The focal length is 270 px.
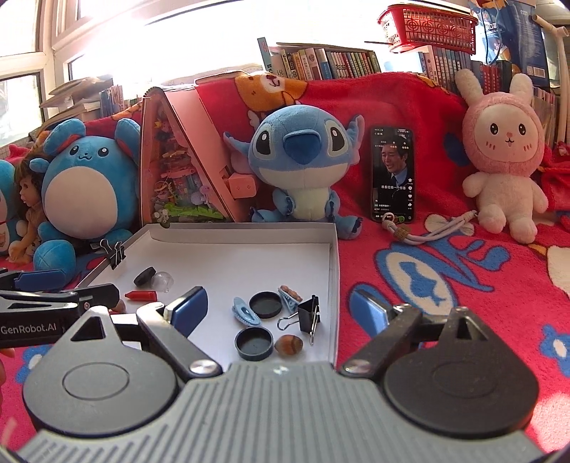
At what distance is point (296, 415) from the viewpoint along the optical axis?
0.04 m

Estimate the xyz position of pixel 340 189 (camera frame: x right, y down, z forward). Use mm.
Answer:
(97, -63, 434)

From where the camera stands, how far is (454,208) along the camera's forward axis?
0.38 meters

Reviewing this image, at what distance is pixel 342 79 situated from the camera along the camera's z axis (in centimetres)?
41.1

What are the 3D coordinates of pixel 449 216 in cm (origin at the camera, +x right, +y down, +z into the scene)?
(27.4, -1.7, 37.3)

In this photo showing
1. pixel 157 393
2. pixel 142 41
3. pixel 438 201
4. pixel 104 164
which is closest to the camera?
pixel 157 393

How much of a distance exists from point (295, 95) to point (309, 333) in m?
0.37

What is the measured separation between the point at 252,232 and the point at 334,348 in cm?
21.8

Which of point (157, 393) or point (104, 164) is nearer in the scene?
point (157, 393)

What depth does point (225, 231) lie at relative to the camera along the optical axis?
0.37 metres

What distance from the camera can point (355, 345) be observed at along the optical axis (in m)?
0.21

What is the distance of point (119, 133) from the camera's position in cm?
35.3

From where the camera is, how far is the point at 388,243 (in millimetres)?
347

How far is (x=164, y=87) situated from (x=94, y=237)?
271 millimetres

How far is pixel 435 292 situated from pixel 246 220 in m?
0.28

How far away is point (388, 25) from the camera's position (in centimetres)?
39.5

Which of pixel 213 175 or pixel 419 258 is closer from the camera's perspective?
pixel 419 258

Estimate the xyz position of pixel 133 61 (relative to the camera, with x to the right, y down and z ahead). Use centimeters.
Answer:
(-42.9, -47.8, 56.9)

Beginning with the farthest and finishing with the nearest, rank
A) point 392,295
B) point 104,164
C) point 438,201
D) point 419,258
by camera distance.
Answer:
point 438,201, point 104,164, point 419,258, point 392,295

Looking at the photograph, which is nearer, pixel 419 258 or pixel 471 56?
pixel 419 258

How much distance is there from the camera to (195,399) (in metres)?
0.04

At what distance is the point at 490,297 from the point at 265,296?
25.6 centimetres

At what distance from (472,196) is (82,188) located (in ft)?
2.10
